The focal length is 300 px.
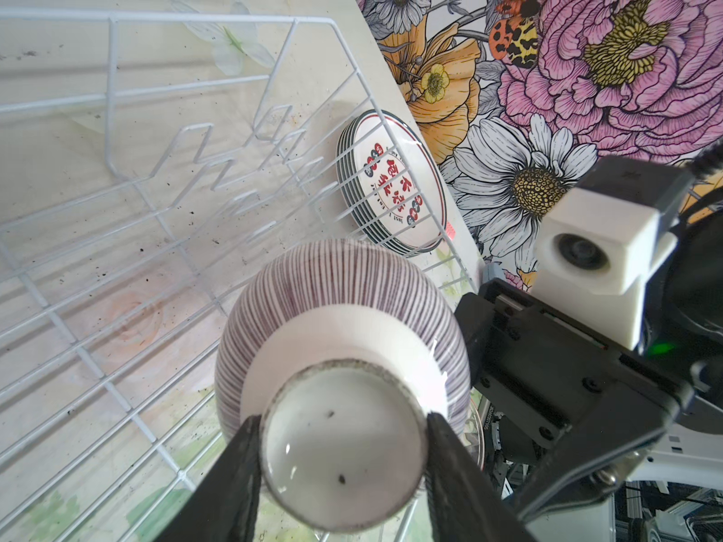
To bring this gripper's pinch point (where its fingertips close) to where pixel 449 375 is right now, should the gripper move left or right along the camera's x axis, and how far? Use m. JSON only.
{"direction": "right", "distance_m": 0.038}

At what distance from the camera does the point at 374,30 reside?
2.059ft

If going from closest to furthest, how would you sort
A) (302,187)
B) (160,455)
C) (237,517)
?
(237,517), (160,455), (302,187)

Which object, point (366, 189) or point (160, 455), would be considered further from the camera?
point (366, 189)

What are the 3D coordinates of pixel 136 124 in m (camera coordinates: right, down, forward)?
(-0.193, -0.117, 0.245)

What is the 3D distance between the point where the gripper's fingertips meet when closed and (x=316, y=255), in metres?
0.06

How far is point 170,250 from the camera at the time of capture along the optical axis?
0.798 feet

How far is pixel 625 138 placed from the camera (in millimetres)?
513

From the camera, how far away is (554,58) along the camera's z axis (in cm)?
50.9

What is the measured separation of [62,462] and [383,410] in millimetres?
217

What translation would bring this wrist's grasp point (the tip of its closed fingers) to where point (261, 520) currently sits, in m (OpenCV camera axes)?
(-0.074, 0.139, 0.151)

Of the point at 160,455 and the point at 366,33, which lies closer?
the point at 160,455

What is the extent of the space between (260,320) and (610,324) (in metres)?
0.18

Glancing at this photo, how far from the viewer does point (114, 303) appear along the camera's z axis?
0.21 m

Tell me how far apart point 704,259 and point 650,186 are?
3.75 inches

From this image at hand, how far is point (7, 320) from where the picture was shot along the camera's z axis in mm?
172

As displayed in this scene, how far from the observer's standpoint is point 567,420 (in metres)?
0.17

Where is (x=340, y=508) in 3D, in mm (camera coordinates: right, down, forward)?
(-7, 65, 91)

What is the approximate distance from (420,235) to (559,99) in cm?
34.4

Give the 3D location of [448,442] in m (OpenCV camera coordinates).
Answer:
(0.023, 0.043, 0.084)

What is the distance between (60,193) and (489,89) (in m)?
0.64

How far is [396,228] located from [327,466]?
1.142 feet

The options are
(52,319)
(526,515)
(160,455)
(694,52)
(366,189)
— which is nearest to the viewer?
(526,515)

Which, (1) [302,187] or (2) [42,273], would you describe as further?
(1) [302,187]

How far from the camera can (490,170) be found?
0.64 metres

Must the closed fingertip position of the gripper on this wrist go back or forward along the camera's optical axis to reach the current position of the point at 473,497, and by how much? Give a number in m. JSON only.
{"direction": "back", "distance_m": 0.026}

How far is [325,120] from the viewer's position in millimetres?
418
